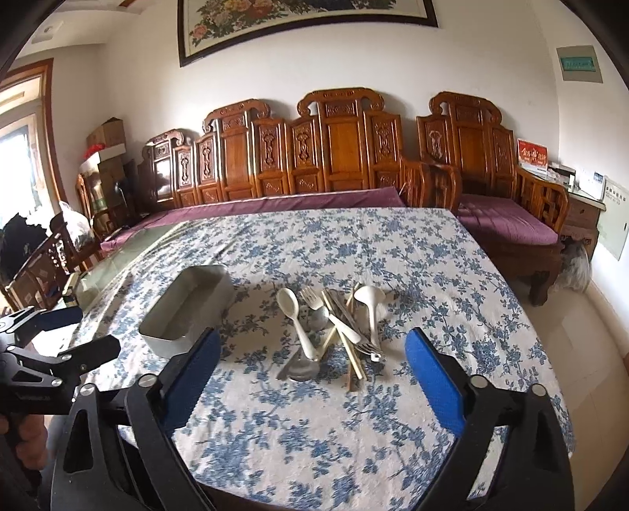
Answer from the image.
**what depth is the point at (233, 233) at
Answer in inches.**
Approx. 29.6 inches

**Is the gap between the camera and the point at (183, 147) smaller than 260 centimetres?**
Yes

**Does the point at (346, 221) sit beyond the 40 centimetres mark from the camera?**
Yes

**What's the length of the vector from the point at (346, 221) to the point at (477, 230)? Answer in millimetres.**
Approx. 554 millimetres

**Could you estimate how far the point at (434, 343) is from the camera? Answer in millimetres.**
Approx. 318 millimetres

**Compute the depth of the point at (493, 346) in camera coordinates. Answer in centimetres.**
Approx. 28.2 centimetres

